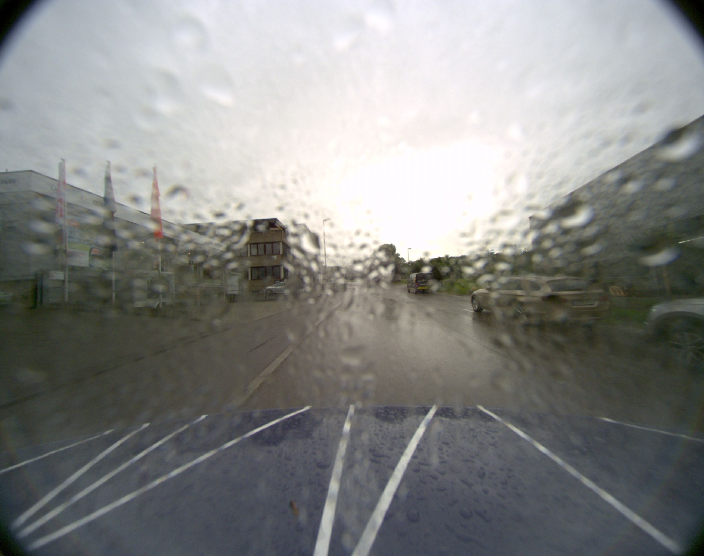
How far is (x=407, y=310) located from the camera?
12.0 m

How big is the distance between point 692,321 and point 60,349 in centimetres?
1212

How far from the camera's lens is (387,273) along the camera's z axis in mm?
59569

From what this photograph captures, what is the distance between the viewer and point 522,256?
23647 millimetres

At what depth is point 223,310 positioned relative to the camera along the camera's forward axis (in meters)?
15.1

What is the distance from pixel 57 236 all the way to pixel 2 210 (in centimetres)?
255

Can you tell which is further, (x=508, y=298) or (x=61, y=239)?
(x=61, y=239)

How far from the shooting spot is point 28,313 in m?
9.39

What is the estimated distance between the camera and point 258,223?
34308 millimetres

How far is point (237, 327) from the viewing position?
951 centimetres

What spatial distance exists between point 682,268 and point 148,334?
4328cm

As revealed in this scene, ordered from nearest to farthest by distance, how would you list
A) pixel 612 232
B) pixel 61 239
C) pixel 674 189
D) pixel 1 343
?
pixel 1 343
pixel 61 239
pixel 674 189
pixel 612 232

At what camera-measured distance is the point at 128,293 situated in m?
12.1

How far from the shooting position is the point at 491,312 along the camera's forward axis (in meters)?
9.14

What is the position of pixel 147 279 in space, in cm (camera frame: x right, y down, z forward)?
(-1072, -8, 1287)

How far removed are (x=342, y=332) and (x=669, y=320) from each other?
22.0 ft

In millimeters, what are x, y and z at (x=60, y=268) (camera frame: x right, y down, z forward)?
(-12893, -531, 10901)

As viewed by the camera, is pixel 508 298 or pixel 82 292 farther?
pixel 82 292

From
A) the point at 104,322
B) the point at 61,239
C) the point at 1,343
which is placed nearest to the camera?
the point at 1,343

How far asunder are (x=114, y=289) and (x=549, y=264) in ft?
121

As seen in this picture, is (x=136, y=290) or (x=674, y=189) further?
(x=674, y=189)

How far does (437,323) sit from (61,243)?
15108 mm

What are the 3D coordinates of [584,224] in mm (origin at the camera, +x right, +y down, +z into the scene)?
(20418, -4927, 21838)
